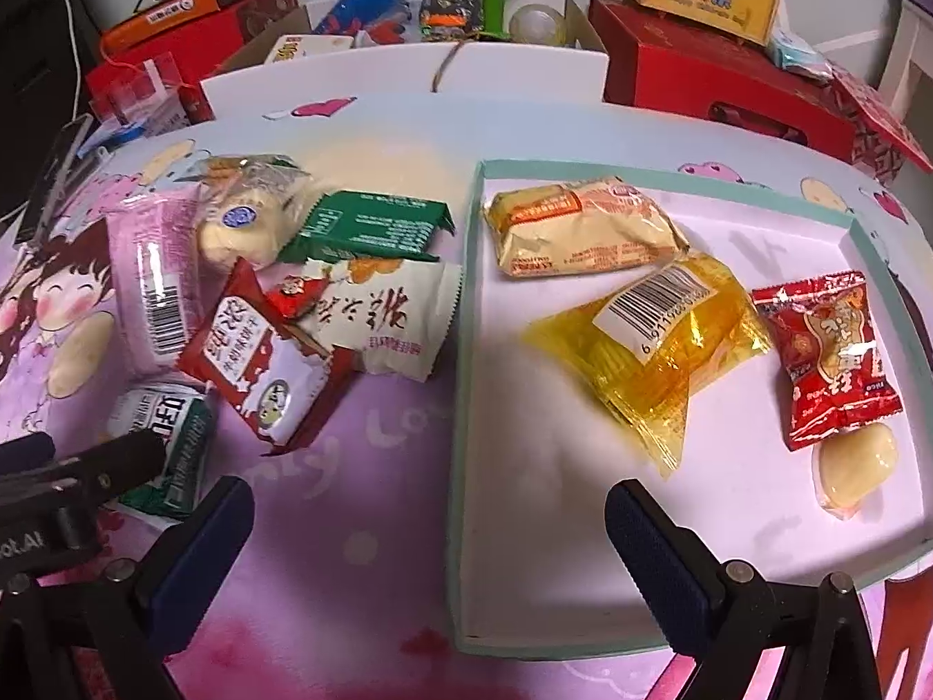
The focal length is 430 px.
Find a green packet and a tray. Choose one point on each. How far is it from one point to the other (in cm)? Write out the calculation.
Green packet: at (347, 224), depth: about 20.7 cm
Tray: at (539, 583), depth: about 13.7 cm
Difference in the image plane: about 17.1 cm
Depth difference = 20.7 - 13.7 = 7.0 cm
Distance = sqrt(difference in the image plane^2 + depth difference^2) = sqrt(17.1^2 + 7.0^2) = 18.5 cm
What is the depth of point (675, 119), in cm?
29.1
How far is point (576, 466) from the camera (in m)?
0.157
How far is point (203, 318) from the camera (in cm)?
18.9
